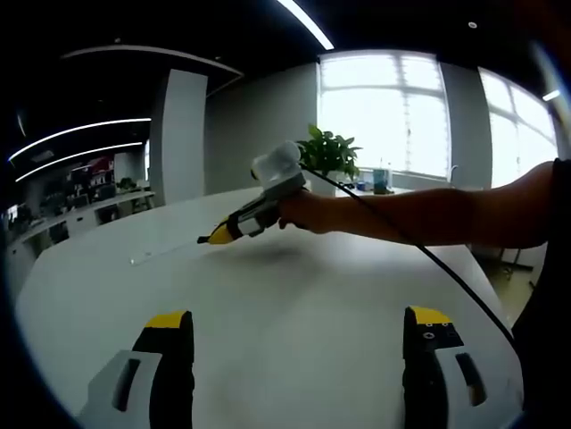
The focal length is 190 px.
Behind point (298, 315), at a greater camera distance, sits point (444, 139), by 138 centimeters.
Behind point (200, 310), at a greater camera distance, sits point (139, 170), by 380 centimeters.
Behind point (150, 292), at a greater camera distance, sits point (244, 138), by 263 centimeters.
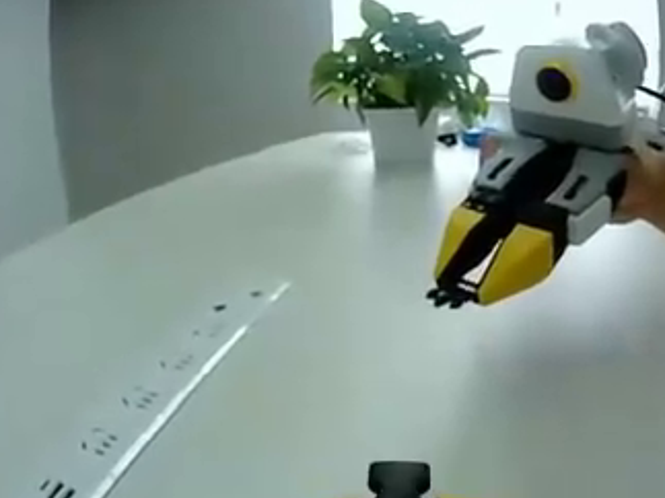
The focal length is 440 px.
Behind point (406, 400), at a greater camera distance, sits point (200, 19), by 204 centimeters.
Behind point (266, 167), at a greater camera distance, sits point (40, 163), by 105 centimeters.
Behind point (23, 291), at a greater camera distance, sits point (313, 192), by 27 centimeters.
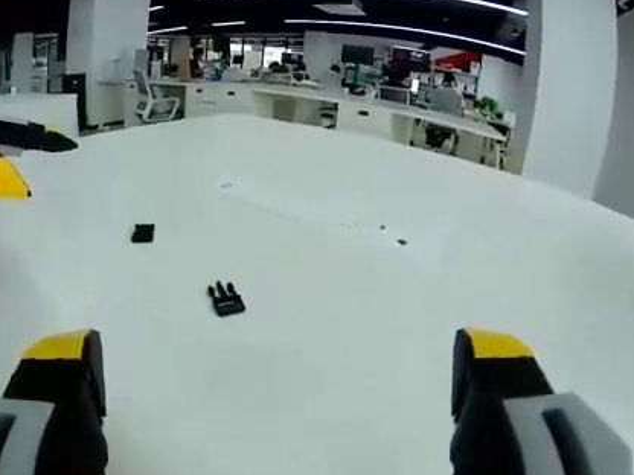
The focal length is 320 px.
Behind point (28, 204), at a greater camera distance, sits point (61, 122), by 116 centimeters.
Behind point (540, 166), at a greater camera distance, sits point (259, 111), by 76 centimeters.
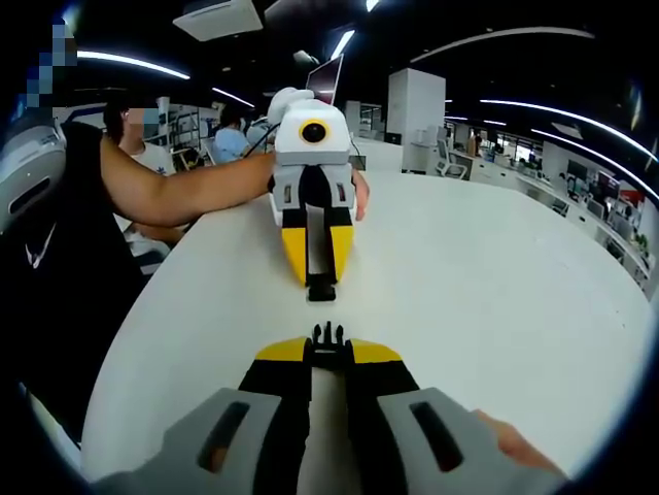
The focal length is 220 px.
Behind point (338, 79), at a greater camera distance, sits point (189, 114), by 340 centimeters.
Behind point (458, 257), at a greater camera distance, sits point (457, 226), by 7 centimeters.
